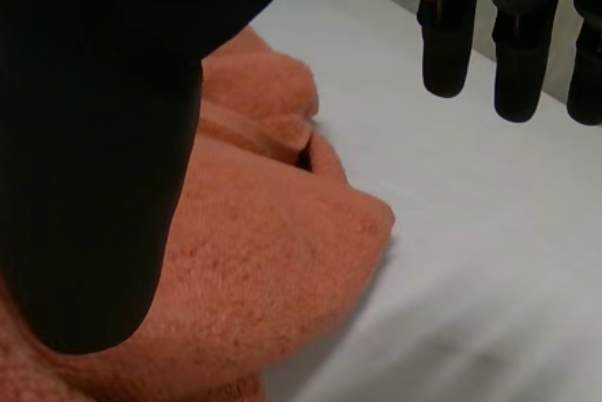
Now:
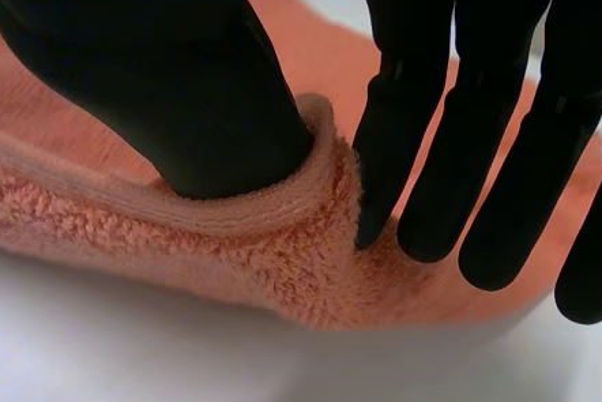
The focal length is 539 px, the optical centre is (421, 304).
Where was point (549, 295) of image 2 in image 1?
out of view
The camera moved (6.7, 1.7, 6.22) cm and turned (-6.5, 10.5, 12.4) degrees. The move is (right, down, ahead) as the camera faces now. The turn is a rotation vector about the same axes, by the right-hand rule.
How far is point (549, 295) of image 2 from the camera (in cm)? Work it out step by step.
In image 1: out of view, so can't triangulate
Estimated depth ≈ 24.8 cm
